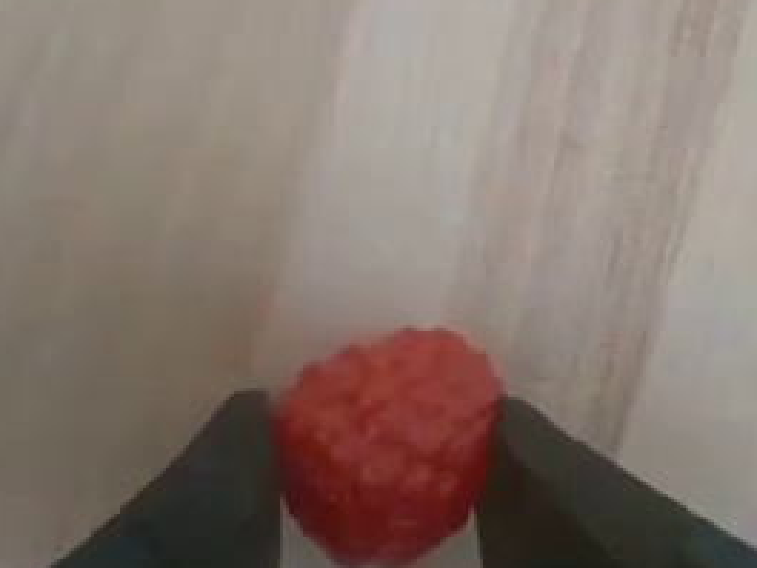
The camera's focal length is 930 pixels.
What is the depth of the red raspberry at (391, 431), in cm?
9.5
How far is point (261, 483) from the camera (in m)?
0.081
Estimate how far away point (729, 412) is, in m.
0.114
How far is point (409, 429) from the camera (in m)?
0.094
